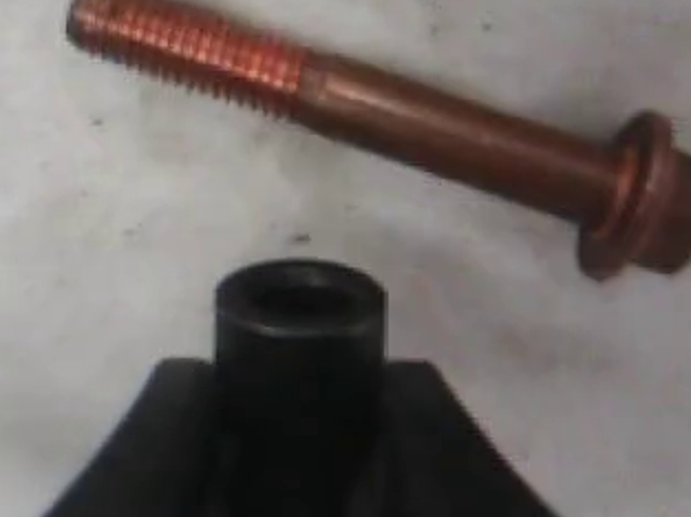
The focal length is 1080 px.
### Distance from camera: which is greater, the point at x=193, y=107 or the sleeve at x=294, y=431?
the point at x=193, y=107

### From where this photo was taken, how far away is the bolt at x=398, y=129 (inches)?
5 in

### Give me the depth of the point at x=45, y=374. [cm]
14 cm

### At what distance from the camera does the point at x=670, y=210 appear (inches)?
5 in

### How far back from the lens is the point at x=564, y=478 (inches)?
6 in

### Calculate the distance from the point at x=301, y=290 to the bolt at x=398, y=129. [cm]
2 cm

